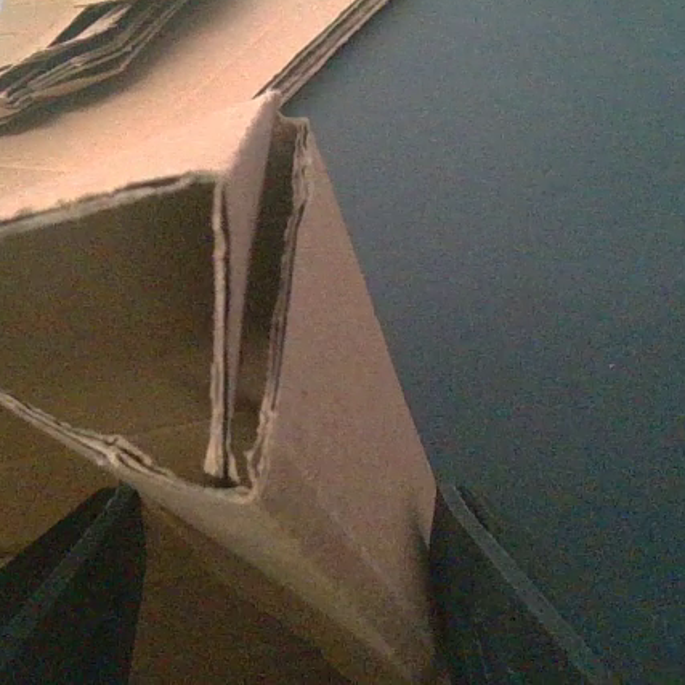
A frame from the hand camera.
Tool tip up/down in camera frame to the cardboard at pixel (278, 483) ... Up.
